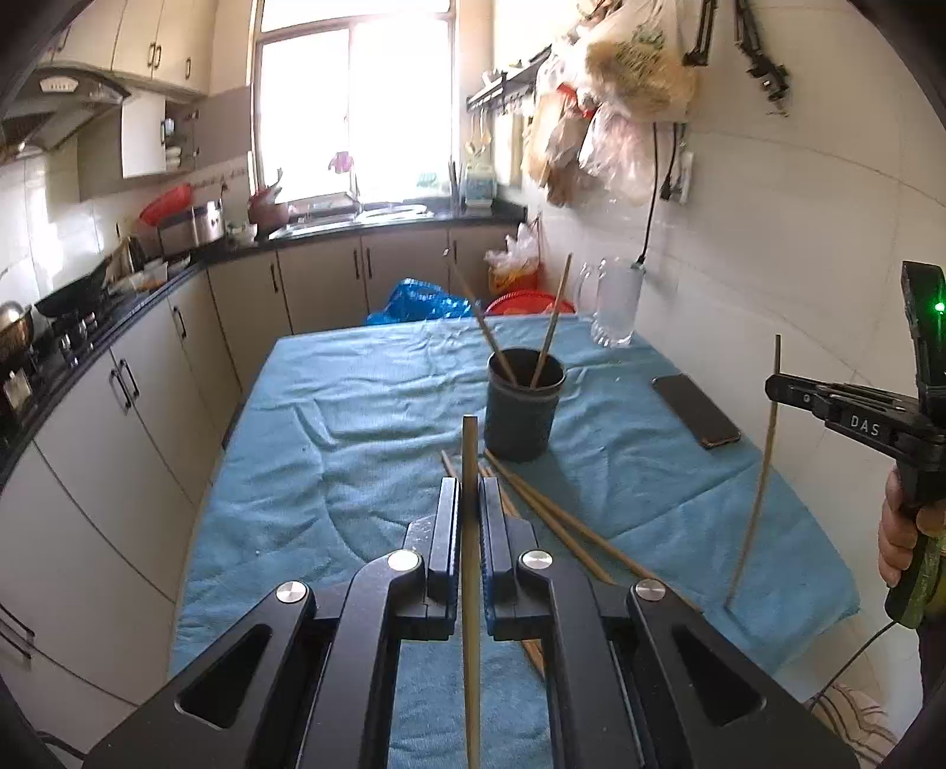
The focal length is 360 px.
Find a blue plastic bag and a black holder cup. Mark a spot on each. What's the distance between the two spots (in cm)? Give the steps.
Blue plastic bag: at (415, 300), depth ≈ 101.1 cm
Black holder cup: at (520, 414), depth ≈ 36.1 cm
Difference in the image plane ≈ 35.7 cm
Depth difference = 101.1 − 36.1 = 65.0 cm
Straight-line distance = √(difference in the image plane² + depth difference²) = √(35.7² + 65.0²) = 74.2 cm
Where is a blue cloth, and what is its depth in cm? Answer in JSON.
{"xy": [349, 417], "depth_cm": 45.3}
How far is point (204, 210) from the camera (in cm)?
110.0
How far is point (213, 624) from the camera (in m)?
0.207
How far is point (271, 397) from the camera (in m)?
0.482
